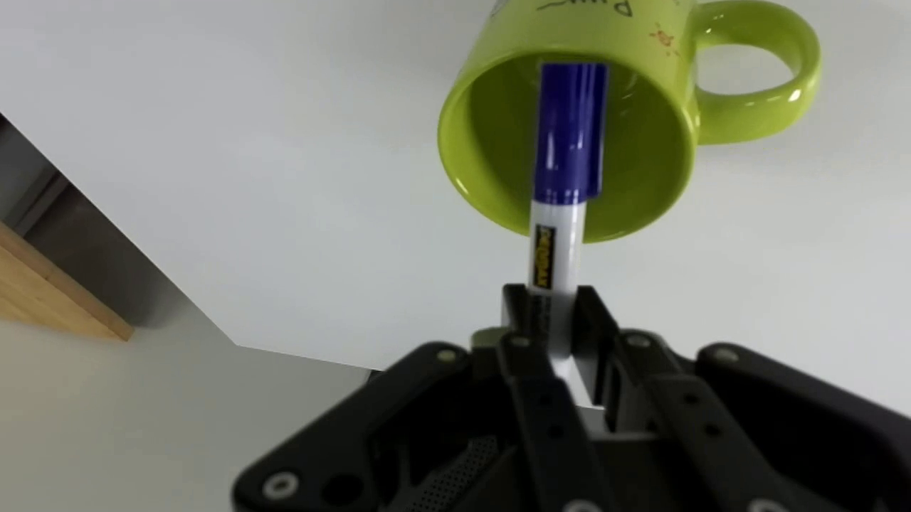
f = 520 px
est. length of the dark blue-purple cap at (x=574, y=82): 3.7 cm
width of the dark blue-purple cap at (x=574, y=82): 1.8 cm
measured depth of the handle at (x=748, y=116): 15.7 cm
